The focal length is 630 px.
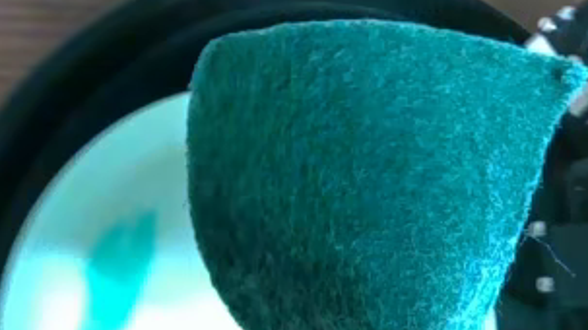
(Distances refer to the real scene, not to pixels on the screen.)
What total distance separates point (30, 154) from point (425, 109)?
17.0cm

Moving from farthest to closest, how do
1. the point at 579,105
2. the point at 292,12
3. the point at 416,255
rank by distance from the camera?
the point at 292,12
the point at 579,105
the point at 416,255

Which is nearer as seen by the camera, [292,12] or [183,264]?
[183,264]

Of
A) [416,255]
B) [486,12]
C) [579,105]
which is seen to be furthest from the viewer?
[486,12]

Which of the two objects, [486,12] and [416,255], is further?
[486,12]

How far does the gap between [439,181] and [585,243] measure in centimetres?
11.3

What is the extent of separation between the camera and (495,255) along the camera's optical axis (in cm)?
9.5

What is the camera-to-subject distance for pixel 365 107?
0.325 feet

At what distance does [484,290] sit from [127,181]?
0.176m

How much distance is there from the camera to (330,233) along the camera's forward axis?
0.318ft

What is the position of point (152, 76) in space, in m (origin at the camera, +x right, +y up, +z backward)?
(-0.054, 0.034, -0.258)

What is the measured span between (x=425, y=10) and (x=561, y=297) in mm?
179

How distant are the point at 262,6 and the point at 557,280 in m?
0.171

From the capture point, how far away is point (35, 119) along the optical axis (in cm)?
22.9

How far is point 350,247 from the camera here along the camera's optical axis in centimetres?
9.5

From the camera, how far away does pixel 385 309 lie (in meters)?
0.091

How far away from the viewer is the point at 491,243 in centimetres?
9.5

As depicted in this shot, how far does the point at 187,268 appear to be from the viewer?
0.244 metres

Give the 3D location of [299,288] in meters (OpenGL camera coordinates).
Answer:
(0.001, -0.019, -0.099)

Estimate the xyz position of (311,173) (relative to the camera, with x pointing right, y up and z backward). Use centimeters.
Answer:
(0.3, -0.1, -10.0)

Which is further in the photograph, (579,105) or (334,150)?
(579,105)

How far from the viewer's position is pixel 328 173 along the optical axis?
0.099 m
